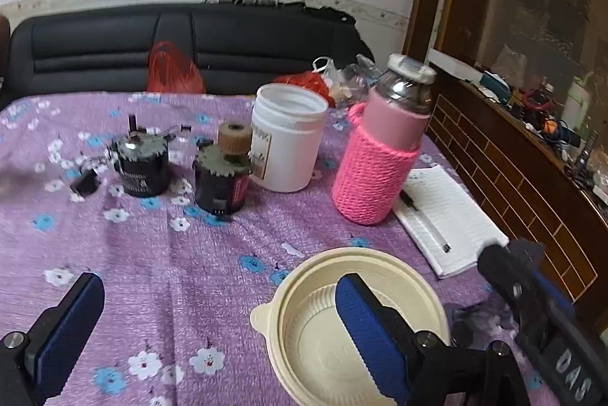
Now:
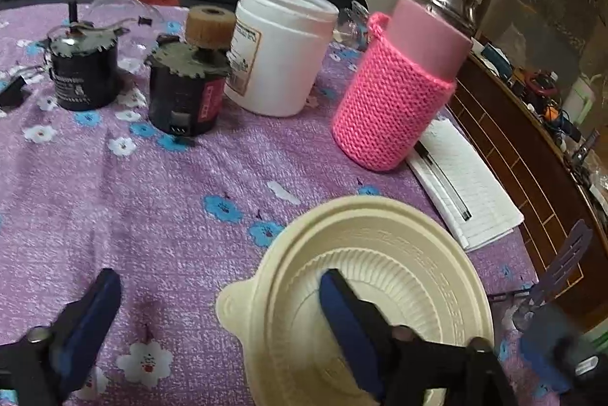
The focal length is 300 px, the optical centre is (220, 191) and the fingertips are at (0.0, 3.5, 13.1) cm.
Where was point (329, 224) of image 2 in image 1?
[319, 268]
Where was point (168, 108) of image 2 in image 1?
[210, 196]
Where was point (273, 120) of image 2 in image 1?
[286, 195]
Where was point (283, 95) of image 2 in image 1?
[292, 176]
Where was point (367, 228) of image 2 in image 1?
[351, 268]
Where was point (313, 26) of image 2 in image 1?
[309, 125]
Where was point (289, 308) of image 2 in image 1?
[299, 322]
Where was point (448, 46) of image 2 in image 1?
[407, 127]
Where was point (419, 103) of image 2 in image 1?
[389, 172]
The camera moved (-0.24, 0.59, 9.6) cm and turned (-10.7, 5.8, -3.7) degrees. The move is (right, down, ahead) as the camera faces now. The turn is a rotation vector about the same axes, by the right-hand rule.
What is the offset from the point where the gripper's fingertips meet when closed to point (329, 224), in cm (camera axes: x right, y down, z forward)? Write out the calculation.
In image 1: (319, 268)
Lens distortion: small
Corrected for the turn = (319, 268) rotated by (10.7, -5.8, 3.7) degrees = (281, 214)
Disparity in x = 281 - 329 = -48 px
Pixels from centre = 281 - 220 = 61 px
Depth = (focal length × move right - pixels from centre × move ahead) / disparity = (300 × (-0.24) - 61 × 9.6) / (-48) = (-72 - 585.6) / (-48) = -657.6 / (-48) = 13.7 cm
Right of the camera ≈ 5.3 cm
Down from the camera ≈ 1.6 cm
From the fingertips = (right, down, depth) - fingertips = (5.3, 1.6, 13.7) - (0.0, 3.5, 13.1) = (5.3, -1.9, 0.6) cm
Between the fingers? no
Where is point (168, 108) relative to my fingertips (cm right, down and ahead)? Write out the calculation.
In image 1: (210, 196)
Lens distortion: too large to triangulate
Depth ≈ 20.6 cm
Right of the camera ≈ -3.7 cm
Down from the camera ≈ -5.9 cm
From the fingertips = (right, down, depth) - fingertips = (-3.7, -5.9, 20.6) - (0.0, 3.5, 13.1) = (-3.7, -9.4, 7.5) cm
Between the fingers? no
